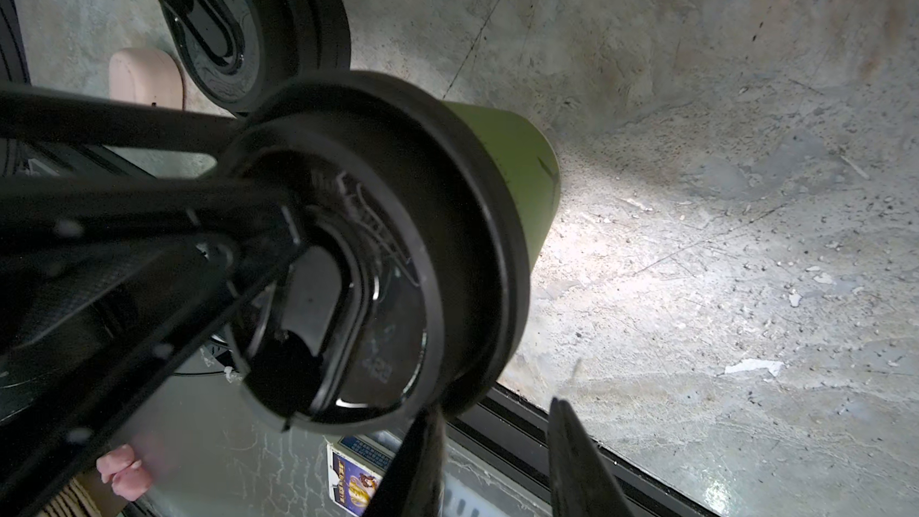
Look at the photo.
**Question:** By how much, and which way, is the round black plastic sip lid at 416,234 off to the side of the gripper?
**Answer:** Maybe 13 mm to the left.

